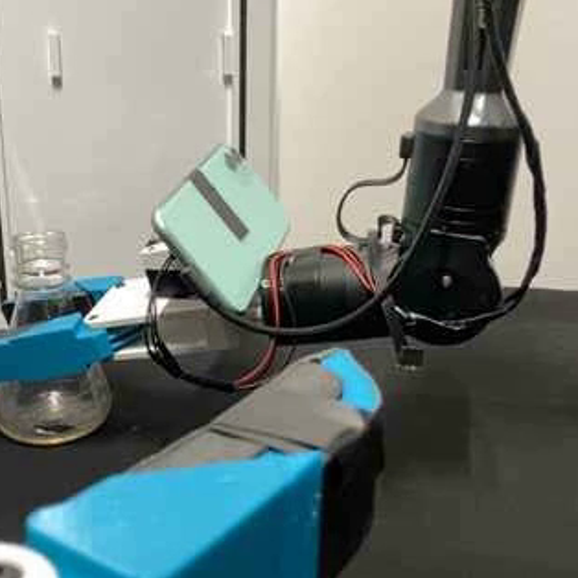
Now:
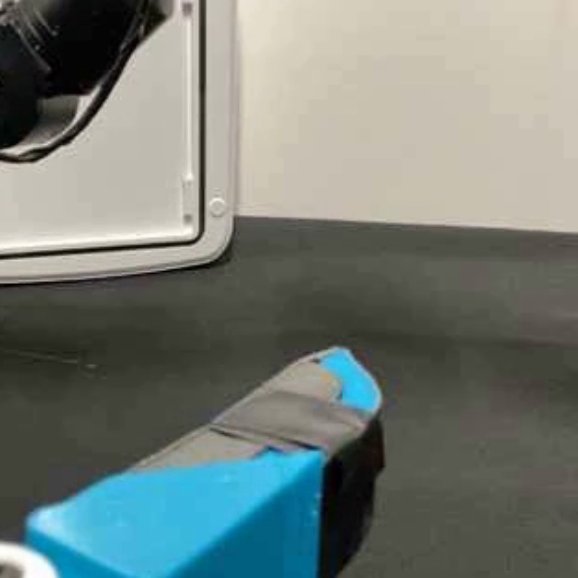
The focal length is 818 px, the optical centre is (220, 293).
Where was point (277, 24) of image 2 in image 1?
[315, 91]
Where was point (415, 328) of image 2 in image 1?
[456, 391]
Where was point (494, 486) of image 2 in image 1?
[540, 558]
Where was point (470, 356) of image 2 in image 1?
[513, 420]
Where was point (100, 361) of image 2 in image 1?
[143, 422]
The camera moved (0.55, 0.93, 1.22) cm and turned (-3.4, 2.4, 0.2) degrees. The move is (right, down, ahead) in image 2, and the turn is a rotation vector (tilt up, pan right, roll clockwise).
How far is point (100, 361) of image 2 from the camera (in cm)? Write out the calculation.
In image 1: (143, 422)
Lens distortion: small
With the camera's turn undone = (143, 422) rotated by (3.4, -2.4, -0.2) degrees = (109, 373)
Shift in y = 373 - 361 = 12 px
Pixels from centre = 373 - 293 = 80 px
Depth = (focal length * move down - pixels from centre * move ahead) / shift = (818 * 0.93 - 80 * 1.22) / 12 = (760.74 - 97.6) / 12 = 663.14 / 12 = 55.3 cm
